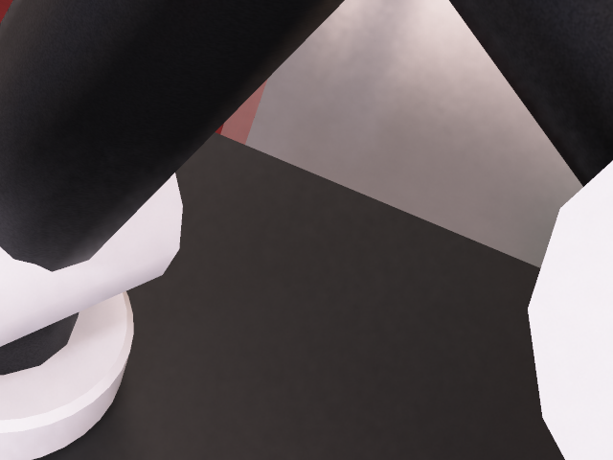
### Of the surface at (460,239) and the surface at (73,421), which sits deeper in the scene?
The surface at (460,239)

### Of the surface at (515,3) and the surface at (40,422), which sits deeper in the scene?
The surface at (40,422)

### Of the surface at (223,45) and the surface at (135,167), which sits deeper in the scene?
The surface at (135,167)

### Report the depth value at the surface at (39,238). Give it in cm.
39.5 cm

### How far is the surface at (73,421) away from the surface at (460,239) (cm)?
31.2 cm

